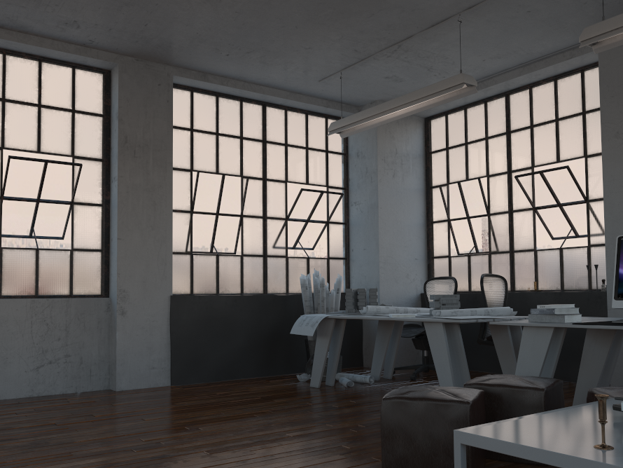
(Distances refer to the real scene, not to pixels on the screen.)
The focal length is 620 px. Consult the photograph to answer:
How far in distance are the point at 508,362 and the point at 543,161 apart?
8.51 ft

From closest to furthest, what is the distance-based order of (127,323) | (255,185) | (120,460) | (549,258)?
(120,460) → (127,323) → (549,258) → (255,185)

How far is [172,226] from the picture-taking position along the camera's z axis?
6.34 metres

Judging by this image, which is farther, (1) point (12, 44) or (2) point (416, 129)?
(2) point (416, 129)

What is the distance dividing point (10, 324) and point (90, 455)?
2.58m

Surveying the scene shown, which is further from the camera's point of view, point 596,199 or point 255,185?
point 255,185

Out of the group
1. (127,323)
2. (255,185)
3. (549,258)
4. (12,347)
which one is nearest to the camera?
(12,347)

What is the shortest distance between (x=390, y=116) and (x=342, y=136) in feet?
2.58

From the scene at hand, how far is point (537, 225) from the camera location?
81.6 feet

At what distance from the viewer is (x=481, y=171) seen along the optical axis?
289 inches

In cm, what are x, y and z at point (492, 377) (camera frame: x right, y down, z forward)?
(104, 82, 351)

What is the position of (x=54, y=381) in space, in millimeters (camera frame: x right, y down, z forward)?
(-2373, 1364, 5723)

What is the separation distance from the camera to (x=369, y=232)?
763 cm

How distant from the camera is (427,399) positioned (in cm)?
290

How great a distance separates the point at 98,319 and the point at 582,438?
5.06 meters

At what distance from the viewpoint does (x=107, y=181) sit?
6227 mm

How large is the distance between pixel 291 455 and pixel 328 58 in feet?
13.7

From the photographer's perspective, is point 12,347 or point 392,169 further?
point 392,169

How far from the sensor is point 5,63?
5.82m

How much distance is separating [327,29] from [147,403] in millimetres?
3616

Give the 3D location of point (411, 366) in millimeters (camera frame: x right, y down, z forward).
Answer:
(1092, 1442, 6677)

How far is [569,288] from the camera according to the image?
6319 millimetres

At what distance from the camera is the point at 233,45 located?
236 inches
